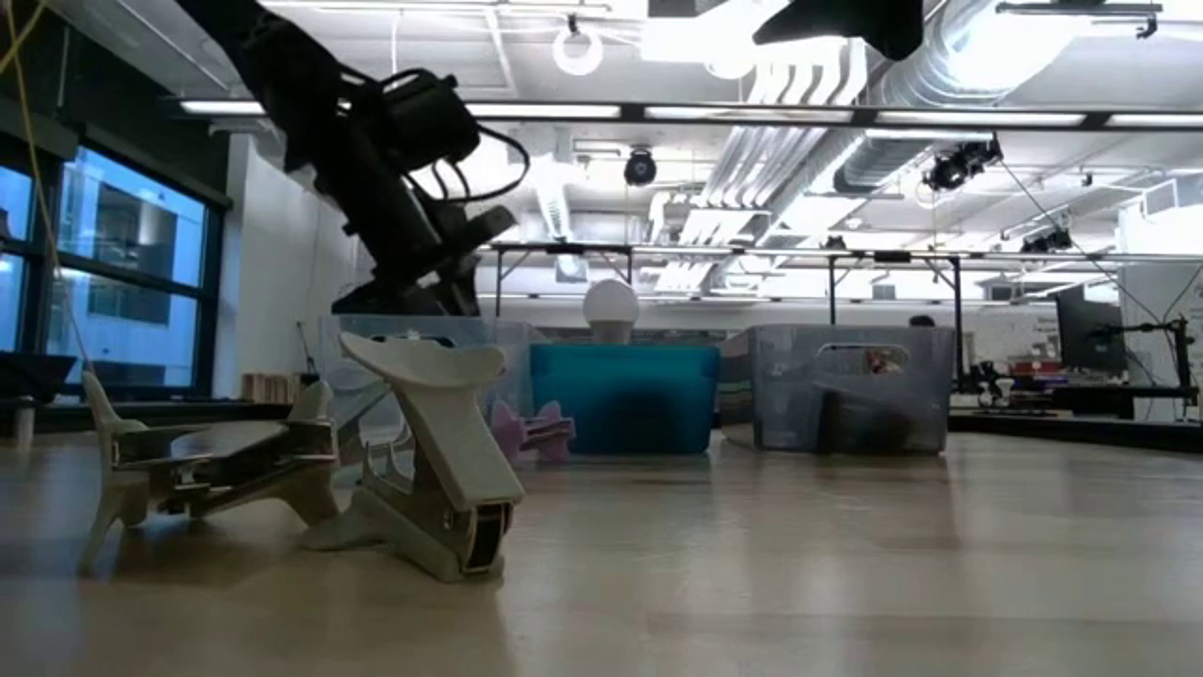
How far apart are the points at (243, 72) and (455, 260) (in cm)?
21.9
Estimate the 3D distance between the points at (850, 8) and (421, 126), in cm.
33.1
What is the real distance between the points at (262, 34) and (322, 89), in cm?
5.5
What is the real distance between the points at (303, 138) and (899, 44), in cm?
44.0
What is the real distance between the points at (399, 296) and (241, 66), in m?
0.21
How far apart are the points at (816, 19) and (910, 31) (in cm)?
6.6
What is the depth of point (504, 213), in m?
0.50
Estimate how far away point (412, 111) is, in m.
0.51
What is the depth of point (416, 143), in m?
0.51
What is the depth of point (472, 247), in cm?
47.4
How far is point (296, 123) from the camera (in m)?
0.49
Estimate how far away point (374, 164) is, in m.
0.49
